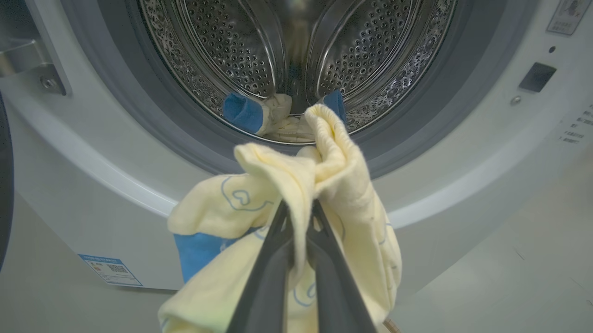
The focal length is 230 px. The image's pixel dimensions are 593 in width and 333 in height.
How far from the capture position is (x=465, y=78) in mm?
184

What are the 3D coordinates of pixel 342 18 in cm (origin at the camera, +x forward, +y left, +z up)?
(39.6, -8.2, 25.1)

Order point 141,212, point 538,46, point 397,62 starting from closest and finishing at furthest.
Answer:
point 538,46 < point 141,212 < point 397,62

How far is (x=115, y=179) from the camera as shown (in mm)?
221

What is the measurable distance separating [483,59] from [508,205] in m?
0.186

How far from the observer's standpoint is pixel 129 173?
0.726 feet

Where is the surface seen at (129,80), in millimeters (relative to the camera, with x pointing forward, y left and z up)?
(189, 143, 68)

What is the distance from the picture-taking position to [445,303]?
497 mm

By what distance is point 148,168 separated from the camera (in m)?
0.221

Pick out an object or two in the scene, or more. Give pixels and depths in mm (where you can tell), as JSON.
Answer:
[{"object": "grey seal", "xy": [139, 116], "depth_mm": 199}, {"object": "steel drum", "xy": [222, 46]}]

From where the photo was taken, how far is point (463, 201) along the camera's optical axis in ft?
0.827

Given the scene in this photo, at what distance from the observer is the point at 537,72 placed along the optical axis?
0.578 feet

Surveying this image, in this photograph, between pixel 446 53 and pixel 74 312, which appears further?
pixel 74 312

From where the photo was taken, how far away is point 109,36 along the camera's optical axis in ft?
0.542

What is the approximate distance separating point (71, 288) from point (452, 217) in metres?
0.610

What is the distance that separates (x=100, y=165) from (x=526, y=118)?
0.405m

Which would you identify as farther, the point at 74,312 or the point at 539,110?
the point at 74,312
